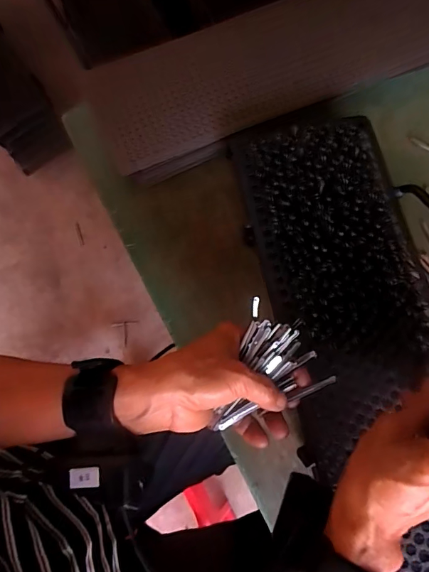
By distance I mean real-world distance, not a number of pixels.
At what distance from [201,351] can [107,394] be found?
0.068 m

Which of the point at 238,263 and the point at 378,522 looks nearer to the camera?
the point at 378,522

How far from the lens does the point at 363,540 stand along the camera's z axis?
26.5 centimetres

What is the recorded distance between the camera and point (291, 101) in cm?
46.1

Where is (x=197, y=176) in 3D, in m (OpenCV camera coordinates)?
(-0.017, -0.127, 0.477)

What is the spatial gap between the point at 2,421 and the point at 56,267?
880 millimetres

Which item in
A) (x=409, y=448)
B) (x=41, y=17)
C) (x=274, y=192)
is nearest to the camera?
(x=409, y=448)

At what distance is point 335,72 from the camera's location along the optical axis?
47.5 cm

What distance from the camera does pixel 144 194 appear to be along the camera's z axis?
1.549ft

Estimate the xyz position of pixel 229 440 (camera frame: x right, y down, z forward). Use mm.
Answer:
(17, 149, 415)

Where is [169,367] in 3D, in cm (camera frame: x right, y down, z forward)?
(-2.9, 5.4, 29.4)

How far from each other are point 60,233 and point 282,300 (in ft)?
2.914

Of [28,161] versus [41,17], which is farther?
[41,17]

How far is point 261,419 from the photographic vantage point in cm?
33.4

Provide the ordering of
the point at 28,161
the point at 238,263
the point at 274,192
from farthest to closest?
the point at 28,161 → the point at 238,263 → the point at 274,192

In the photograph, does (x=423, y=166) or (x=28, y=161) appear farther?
(x=28, y=161)

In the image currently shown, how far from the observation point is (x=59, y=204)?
3.664ft

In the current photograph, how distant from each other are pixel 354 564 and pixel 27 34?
1.355 meters

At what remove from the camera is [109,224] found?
1089 millimetres

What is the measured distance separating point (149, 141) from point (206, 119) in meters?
0.068

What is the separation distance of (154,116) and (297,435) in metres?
0.368

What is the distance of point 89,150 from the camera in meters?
0.472

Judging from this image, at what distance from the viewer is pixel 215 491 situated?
37.42 inches
